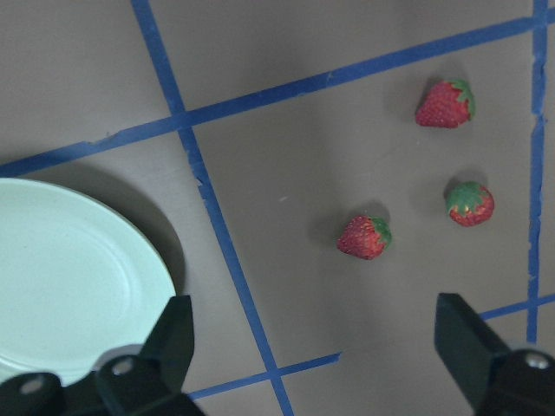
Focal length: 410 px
(1) I need to center on the strawberry at (447, 107). Shift left or right?
Solution: Right.
(2) How long is a straight line from the fingertips to the plate at (88, 289)? A rough figure will do.
Solution: Around 21 cm to the plate at (88, 289).
(3) Along the approach direction, how far must the gripper still advance to reach the strawberry at (447, 107)? A rough figure will do.
Solution: Approximately 11 cm.
(4) Along the gripper frame's vertical axis, how far is the strawberry at (447, 107) from where the gripper points? A rough figure will do.
Solution: It's 8 cm up.
